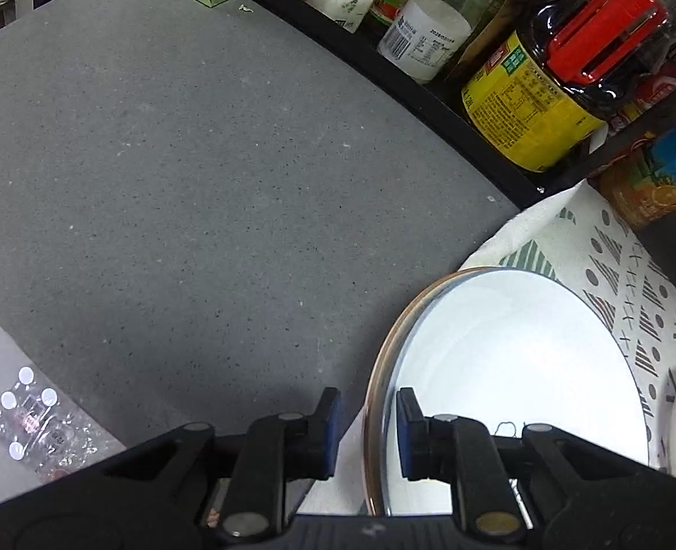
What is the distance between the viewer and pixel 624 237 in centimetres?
37.1

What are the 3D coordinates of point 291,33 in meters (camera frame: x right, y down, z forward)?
(-0.039, -0.188, 0.297)

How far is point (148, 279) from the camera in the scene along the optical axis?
0.188m

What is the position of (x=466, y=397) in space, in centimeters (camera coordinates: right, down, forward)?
(6.1, 5.8, 19.3)

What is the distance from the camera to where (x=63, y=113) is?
200mm

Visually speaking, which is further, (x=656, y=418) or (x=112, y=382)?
(x=656, y=418)

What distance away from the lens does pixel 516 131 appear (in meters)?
0.273

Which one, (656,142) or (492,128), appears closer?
(492,128)

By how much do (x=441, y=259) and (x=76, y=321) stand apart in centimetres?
20.7

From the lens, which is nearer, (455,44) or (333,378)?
(333,378)

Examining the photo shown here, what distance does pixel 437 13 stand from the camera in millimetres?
265

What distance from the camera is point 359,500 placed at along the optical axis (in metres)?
0.175

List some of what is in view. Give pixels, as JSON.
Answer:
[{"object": "orange-rimmed plate", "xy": [385, 349]}]

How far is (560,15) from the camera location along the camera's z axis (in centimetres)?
22.2

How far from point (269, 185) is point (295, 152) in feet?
0.101

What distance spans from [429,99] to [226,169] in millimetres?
162

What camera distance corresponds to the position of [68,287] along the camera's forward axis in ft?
0.559

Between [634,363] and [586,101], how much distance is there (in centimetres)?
22.7
